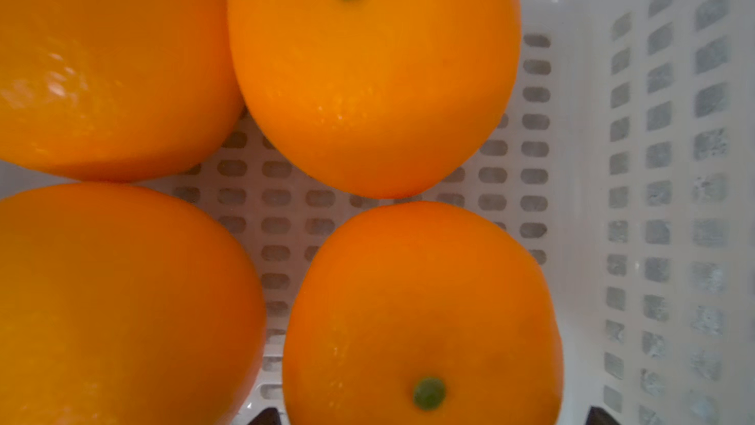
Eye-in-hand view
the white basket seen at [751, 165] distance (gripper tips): 9.7 centimeters
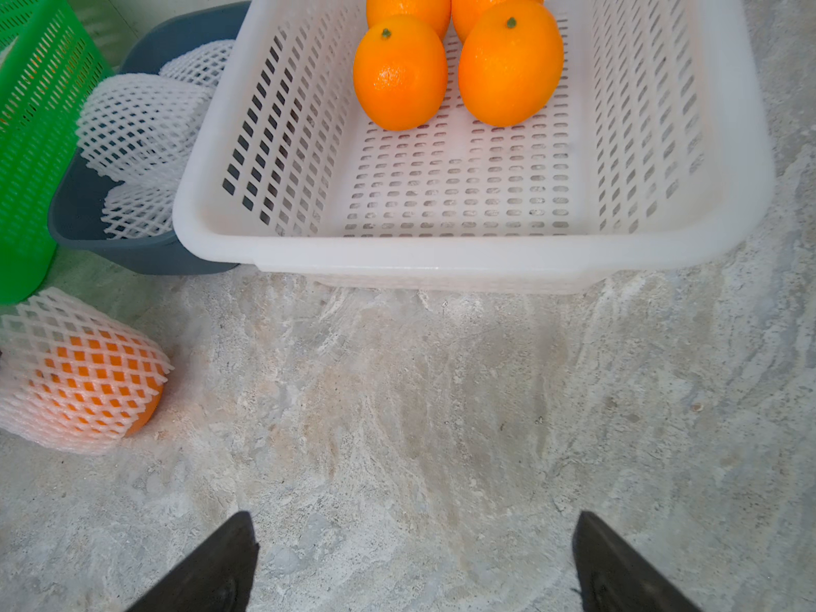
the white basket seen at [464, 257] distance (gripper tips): 9.7 centimeters
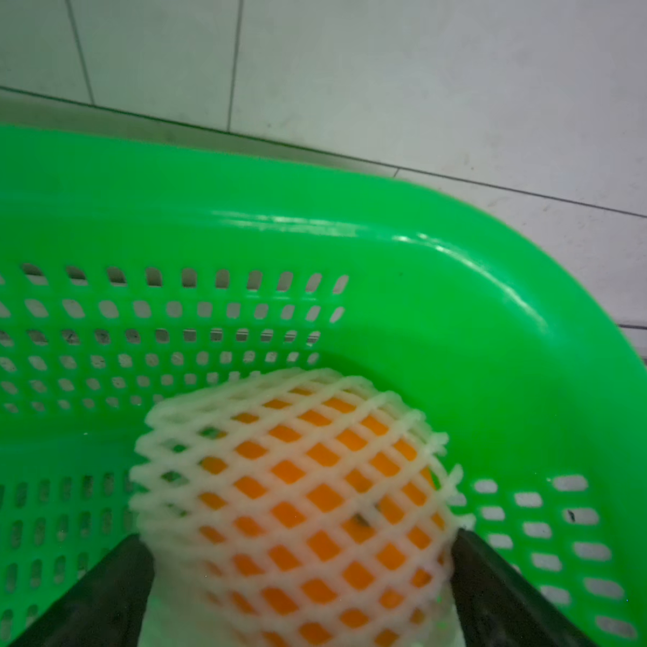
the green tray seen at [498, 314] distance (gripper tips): 7.4 centimeters
